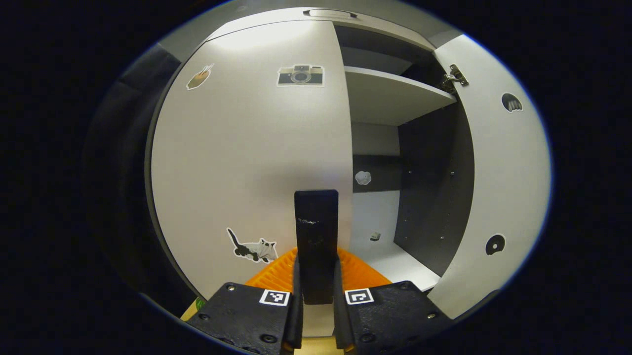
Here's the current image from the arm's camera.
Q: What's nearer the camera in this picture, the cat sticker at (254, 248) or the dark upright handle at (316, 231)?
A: That would be the dark upright handle.
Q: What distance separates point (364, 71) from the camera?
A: About 16.1 centimetres.
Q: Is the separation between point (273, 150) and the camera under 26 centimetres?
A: yes
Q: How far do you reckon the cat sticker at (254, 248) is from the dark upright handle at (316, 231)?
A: Close to 8.0 centimetres.
